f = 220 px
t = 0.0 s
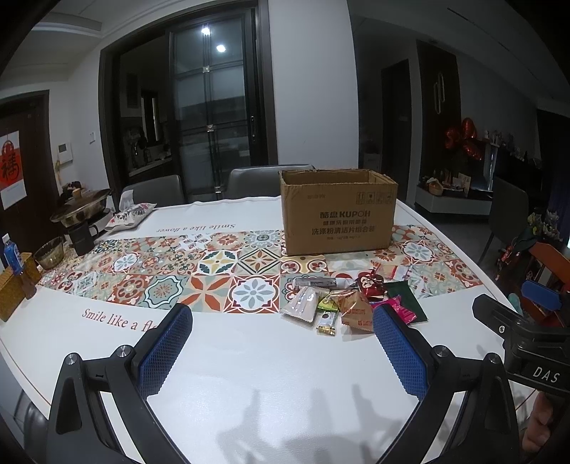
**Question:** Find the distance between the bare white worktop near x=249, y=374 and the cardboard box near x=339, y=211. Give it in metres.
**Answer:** approx. 0.320 meters

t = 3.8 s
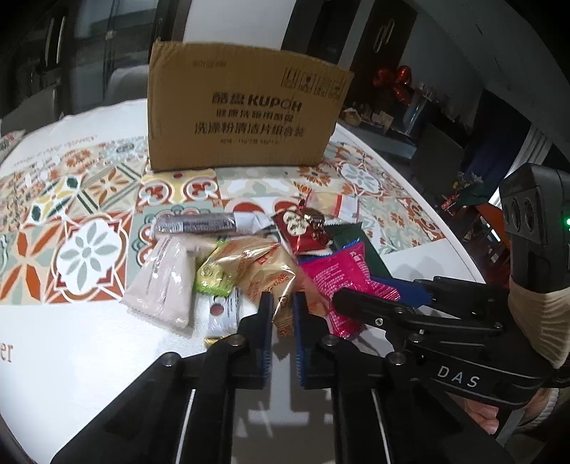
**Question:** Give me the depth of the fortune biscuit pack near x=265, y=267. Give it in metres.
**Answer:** approx. 0.135 meters

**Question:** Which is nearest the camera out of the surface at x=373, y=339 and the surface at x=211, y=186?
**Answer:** the surface at x=373, y=339

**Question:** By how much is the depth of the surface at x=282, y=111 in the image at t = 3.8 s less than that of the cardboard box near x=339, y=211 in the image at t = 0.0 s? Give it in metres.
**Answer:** 0.188 meters

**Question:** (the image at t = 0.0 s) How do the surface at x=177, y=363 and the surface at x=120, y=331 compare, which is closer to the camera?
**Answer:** the surface at x=177, y=363

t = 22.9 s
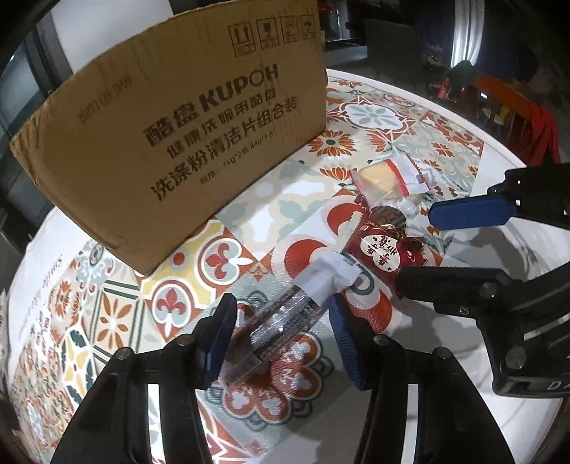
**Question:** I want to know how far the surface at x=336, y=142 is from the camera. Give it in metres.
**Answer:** approx. 0.207 meters

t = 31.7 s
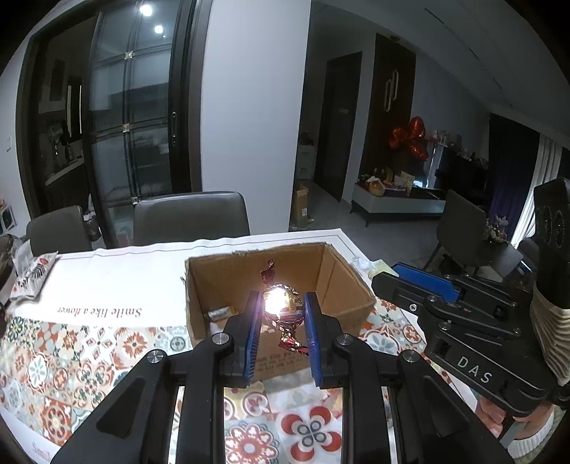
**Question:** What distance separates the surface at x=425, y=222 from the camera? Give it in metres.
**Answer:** approx. 2.700 meters

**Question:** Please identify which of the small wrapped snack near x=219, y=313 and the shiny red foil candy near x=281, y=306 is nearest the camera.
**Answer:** the shiny red foil candy

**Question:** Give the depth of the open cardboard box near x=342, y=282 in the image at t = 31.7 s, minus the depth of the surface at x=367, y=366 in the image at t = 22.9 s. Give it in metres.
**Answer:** 0.274 meters

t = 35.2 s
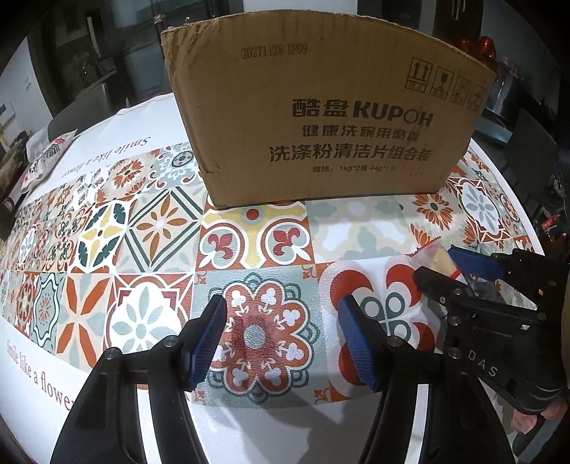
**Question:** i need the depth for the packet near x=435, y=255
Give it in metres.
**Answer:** approx. 0.151 meters

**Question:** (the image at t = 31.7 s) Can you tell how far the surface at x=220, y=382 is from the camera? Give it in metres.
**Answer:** approx. 0.063 meters

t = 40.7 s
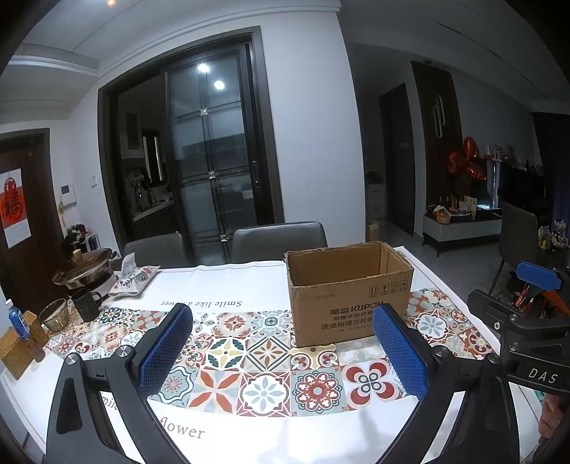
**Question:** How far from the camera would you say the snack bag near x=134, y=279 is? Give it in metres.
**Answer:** approx. 0.652 meters

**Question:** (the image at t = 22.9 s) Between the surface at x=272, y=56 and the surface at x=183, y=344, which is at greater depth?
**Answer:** the surface at x=272, y=56

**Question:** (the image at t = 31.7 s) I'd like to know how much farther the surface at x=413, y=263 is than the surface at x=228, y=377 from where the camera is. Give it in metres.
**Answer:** approx. 1.778 meters

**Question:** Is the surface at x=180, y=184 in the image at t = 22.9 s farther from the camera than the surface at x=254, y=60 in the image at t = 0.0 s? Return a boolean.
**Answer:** false

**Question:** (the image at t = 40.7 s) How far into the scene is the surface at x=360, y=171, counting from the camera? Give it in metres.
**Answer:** approx. 1.413 meters

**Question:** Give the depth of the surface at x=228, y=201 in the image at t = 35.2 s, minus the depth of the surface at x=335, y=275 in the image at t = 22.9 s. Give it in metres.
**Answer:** 0.056 meters

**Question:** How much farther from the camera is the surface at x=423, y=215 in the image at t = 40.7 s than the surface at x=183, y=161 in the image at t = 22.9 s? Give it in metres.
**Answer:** 2.129 meters

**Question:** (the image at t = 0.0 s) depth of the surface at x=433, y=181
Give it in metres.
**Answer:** approx. 1.952 meters

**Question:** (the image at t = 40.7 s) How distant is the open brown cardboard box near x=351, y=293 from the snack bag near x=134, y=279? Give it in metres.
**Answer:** approx. 0.718 meters

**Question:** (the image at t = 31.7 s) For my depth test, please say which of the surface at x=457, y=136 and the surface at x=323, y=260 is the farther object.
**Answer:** the surface at x=457, y=136

